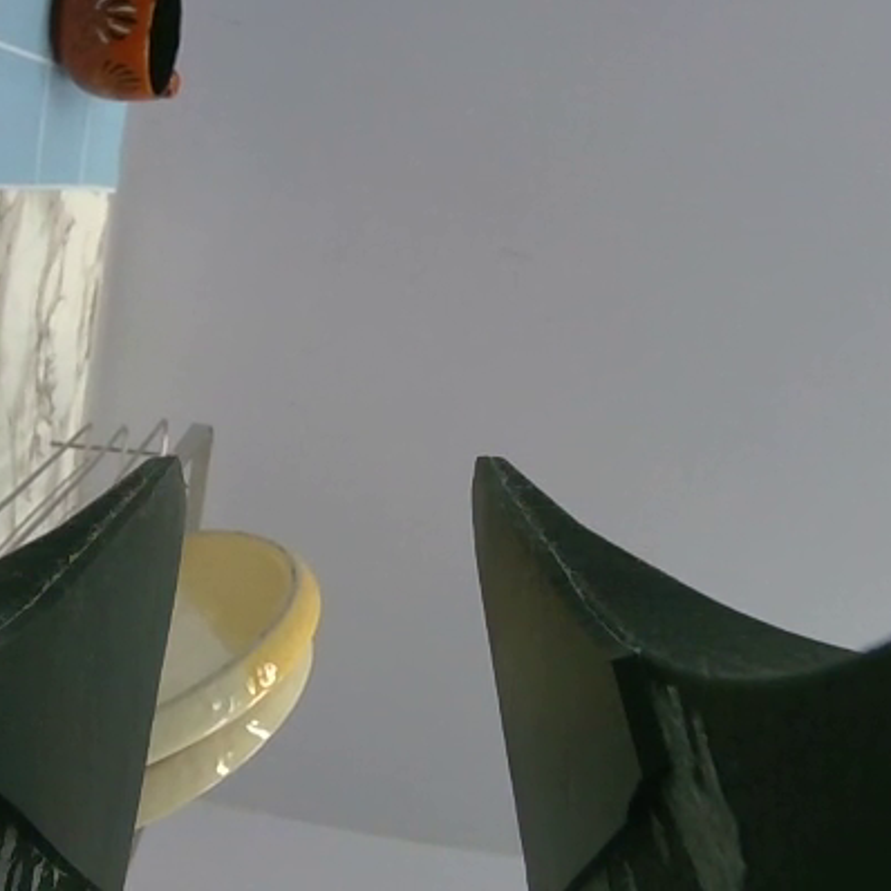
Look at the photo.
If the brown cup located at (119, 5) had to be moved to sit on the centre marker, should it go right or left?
right

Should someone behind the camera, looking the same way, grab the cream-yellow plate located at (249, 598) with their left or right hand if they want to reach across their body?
right

